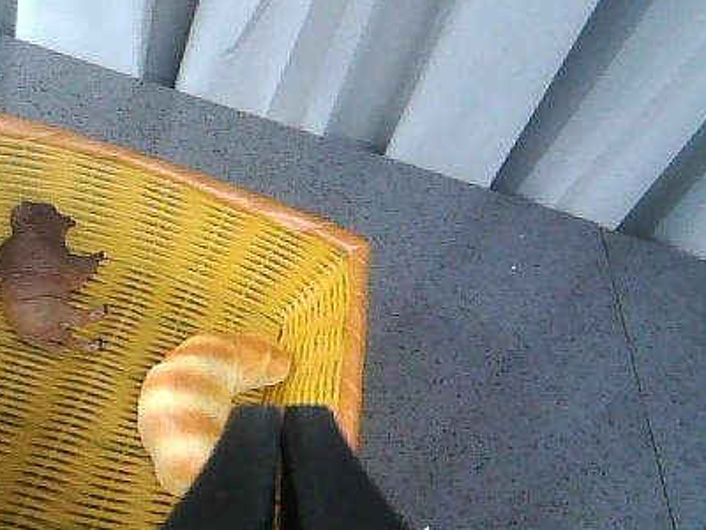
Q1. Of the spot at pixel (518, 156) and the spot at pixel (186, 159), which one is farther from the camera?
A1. It would be the spot at pixel (518, 156).

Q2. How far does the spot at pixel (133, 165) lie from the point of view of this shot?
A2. It's 20.5 in away.

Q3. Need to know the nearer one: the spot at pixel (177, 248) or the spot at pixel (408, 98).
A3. Going with the spot at pixel (177, 248).

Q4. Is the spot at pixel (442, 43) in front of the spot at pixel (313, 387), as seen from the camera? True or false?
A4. False

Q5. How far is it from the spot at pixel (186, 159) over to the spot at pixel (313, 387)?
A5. About 9.5 in, straight-line.

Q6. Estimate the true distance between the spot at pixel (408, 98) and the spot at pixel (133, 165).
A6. The distance is about 10.8 in.

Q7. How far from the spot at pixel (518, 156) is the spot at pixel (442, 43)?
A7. About 5.4 in.

